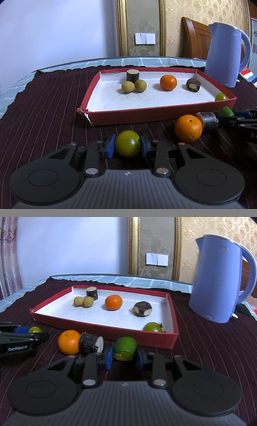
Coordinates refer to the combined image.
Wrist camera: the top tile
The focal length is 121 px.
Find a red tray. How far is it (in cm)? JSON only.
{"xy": [144, 113], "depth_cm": 18.0}
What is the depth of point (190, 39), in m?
0.852
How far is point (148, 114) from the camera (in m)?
0.183
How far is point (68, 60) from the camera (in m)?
0.820
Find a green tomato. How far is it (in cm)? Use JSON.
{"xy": [127, 142], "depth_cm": 12.9}
